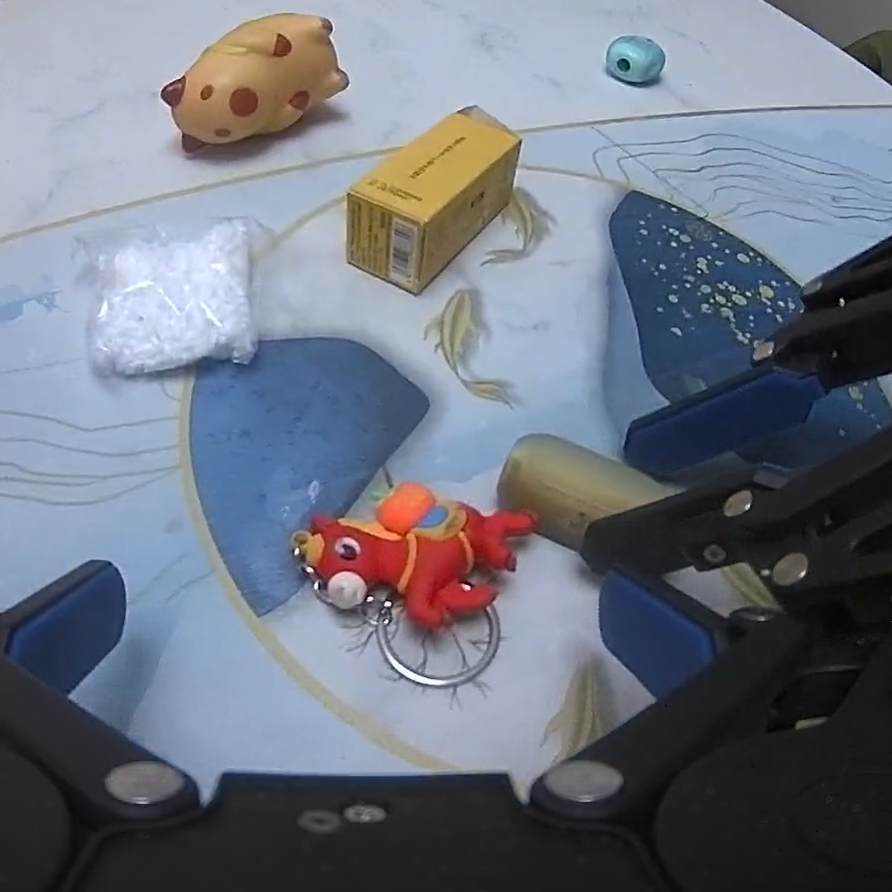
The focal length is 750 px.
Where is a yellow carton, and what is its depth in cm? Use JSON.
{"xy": [433, 193], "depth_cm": 23.0}
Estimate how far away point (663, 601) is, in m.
0.115
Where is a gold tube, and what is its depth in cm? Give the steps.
Pixel: (559, 489)
Opposite edges: (557, 541), (600, 455)
Apparent size = sqrt((600 - 557)^2 + (541 - 455)^2) = 96 px
Actual size ≈ 2.4 cm
Distance from the camera = focal length * actual size / apparent size = 750 * 2.4 / 96 = 18.8 cm
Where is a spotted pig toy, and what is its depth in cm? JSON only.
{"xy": [259, 77], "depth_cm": 27.2}
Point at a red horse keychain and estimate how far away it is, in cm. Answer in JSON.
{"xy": [413, 550], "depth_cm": 16.8}
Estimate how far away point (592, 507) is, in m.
0.173
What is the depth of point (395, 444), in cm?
20.6
